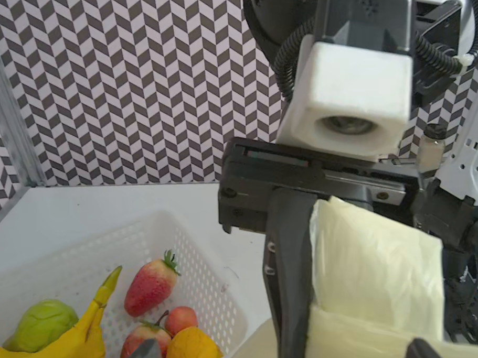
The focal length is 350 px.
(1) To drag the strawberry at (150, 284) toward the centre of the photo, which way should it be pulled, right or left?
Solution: Right
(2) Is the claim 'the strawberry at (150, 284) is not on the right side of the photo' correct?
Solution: Yes
